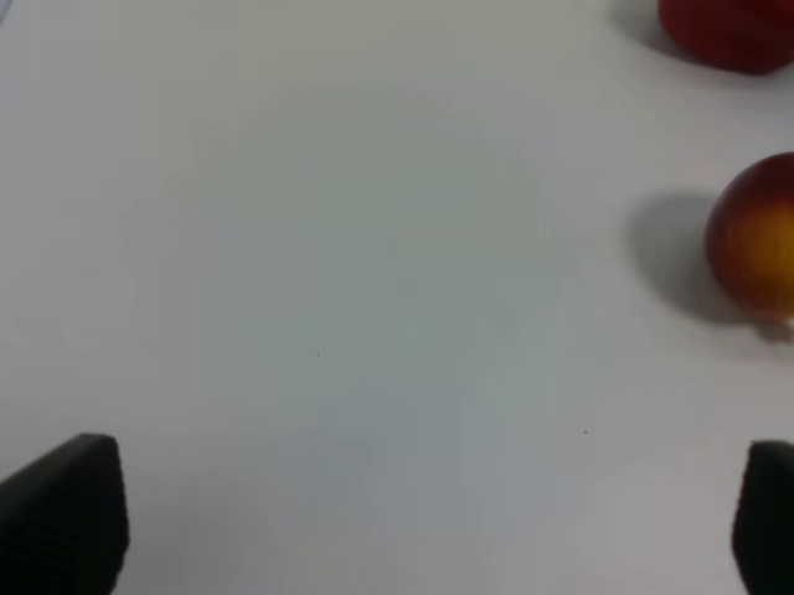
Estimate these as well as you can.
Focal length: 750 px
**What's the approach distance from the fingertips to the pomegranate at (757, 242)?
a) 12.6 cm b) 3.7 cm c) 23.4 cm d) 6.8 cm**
c) 23.4 cm

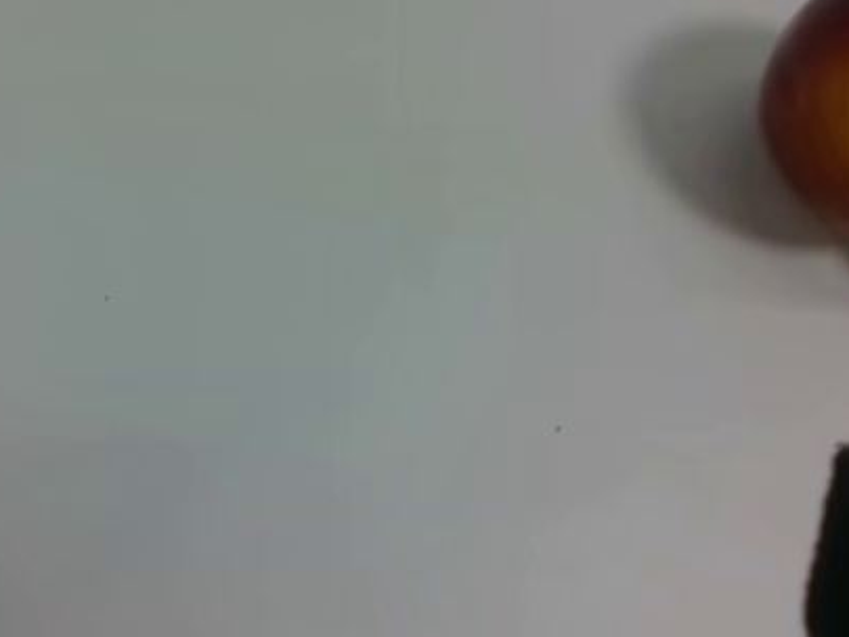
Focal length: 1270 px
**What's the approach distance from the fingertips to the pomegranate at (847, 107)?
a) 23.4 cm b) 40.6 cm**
a) 23.4 cm

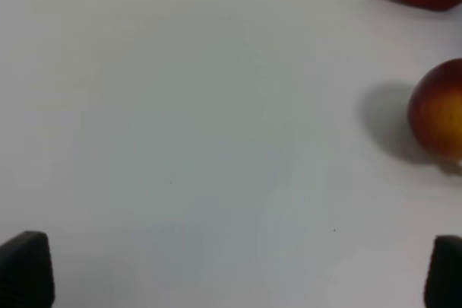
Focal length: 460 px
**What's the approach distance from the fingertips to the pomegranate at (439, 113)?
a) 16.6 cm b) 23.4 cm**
b) 23.4 cm

